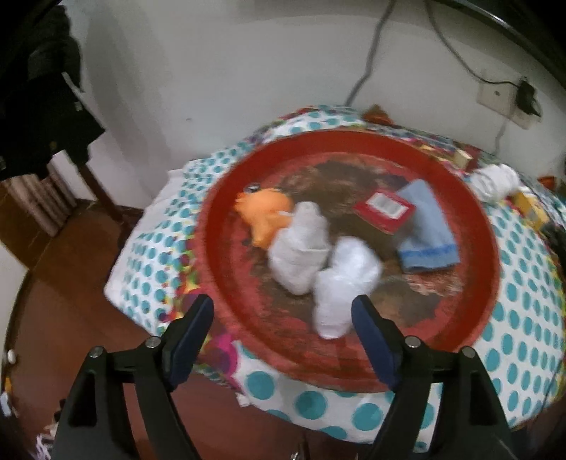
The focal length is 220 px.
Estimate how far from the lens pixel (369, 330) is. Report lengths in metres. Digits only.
0.085

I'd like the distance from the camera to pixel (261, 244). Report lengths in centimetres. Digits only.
18.8

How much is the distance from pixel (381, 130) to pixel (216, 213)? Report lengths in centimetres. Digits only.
34.5

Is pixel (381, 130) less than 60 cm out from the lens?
yes

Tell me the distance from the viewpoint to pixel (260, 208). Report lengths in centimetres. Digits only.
20.3

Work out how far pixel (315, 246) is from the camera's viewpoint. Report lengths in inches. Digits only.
6.6

